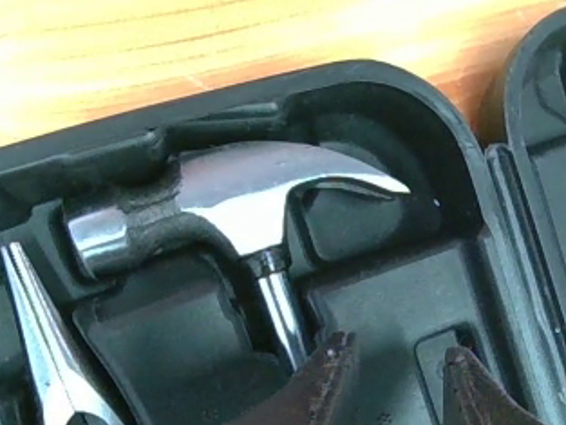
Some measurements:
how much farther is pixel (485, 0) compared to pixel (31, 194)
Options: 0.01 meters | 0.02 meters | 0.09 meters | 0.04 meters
0.04 meters
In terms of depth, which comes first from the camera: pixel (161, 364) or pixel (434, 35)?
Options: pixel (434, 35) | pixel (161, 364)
pixel (161, 364)
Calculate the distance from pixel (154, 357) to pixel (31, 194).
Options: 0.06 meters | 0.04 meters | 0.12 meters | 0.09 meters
0.04 meters
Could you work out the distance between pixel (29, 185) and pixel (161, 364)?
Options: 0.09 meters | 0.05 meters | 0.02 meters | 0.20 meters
0.05 meters
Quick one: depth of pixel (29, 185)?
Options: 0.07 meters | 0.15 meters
0.15 meters
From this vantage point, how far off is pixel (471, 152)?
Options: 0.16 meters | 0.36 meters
0.16 meters
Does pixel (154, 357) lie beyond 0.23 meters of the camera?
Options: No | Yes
No
